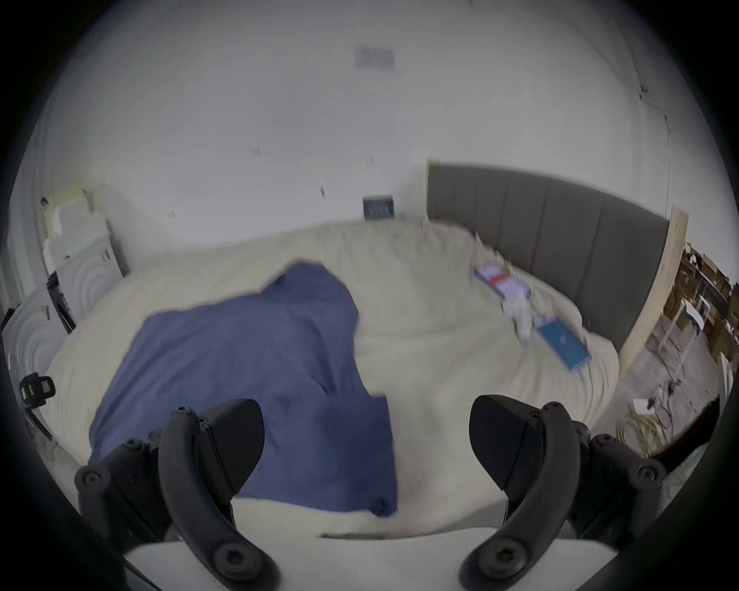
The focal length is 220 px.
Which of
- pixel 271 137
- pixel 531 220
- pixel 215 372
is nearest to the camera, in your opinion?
pixel 215 372

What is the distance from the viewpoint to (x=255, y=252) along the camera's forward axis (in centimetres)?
85.1

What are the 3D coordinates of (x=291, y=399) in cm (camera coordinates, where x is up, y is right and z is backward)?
(-15.6, -11.9, -29.4)

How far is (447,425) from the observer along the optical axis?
25.5 cm

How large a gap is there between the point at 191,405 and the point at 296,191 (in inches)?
43.64

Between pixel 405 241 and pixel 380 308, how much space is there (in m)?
0.42

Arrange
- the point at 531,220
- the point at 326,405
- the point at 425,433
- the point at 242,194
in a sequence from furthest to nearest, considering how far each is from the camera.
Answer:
the point at 242,194 → the point at 531,220 → the point at 326,405 → the point at 425,433

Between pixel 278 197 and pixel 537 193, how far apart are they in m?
1.17

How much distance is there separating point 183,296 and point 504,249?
1064 millimetres

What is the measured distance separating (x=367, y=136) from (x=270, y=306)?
1036 millimetres

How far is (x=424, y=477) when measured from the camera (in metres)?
0.20

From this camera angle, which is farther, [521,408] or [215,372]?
[215,372]

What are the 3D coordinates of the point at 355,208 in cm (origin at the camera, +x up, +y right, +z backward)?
(49.9, -8.1, -118.1)

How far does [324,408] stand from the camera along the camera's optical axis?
11.04 inches

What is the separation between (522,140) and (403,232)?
4.312 ft

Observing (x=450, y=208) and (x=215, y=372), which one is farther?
(x=450, y=208)

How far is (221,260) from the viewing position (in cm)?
82.7

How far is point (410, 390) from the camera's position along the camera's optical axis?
311 mm

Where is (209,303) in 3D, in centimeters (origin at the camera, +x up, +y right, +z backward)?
(-2.1, -46.0, -52.3)

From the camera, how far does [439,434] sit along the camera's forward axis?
24.6 centimetres

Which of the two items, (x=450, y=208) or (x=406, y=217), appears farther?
(x=406, y=217)

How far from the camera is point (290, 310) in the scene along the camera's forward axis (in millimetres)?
473

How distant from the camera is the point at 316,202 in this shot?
112.1cm
